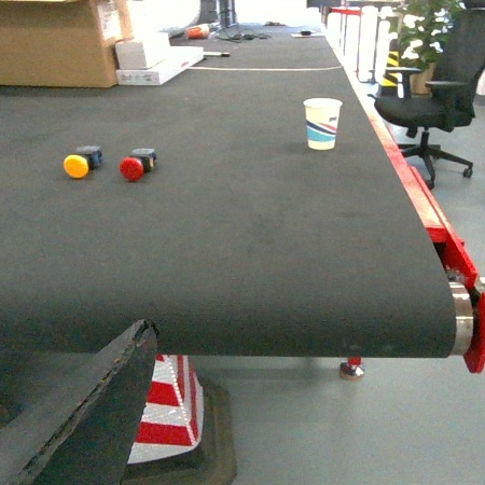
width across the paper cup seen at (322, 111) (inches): 2.4
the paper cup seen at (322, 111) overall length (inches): 4.0
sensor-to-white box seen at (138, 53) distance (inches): 52.8
